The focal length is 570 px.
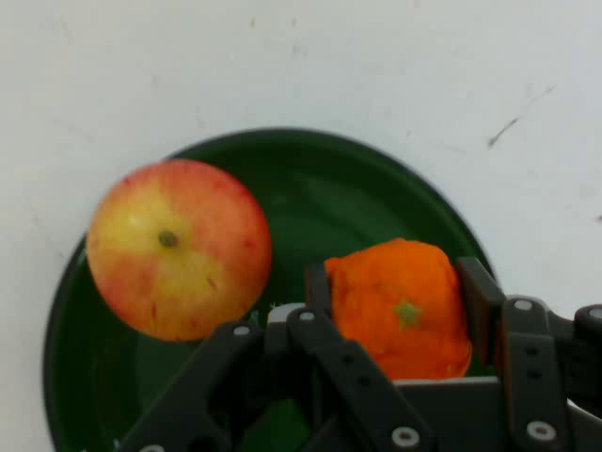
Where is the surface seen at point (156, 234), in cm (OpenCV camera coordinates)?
(-6.2, 0.4, 24.4)

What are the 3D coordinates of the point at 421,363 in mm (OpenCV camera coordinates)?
(36, 42, 172)

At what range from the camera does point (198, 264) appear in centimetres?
24.3

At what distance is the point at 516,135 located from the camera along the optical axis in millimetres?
322

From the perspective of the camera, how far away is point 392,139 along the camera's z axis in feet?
1.073

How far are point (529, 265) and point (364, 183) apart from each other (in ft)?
0.319

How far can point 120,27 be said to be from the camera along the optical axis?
0.358m

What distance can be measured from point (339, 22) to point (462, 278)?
0.718 feet

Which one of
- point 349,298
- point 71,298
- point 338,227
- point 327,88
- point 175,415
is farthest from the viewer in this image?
point 327,88

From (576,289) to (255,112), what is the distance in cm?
20.1

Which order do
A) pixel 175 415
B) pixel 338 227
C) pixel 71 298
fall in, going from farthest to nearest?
1. pixel 338 227
2. pixel 71 298
3. pixel 175 415

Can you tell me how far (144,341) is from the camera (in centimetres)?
30.3

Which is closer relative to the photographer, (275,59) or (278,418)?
(278,418)

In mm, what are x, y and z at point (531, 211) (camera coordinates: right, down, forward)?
(125, -8, 311)

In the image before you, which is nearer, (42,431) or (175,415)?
(175,415)

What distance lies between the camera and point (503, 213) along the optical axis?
1.022 feet

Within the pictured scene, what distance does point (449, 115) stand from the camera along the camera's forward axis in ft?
1.076

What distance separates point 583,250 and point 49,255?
0.956 ft

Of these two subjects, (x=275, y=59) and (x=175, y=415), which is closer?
(x=175, y=415)

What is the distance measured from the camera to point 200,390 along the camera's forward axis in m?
0.117

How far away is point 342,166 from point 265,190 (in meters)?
0.046

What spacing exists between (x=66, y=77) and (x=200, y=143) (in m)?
0.113

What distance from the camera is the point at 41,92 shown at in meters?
0.350
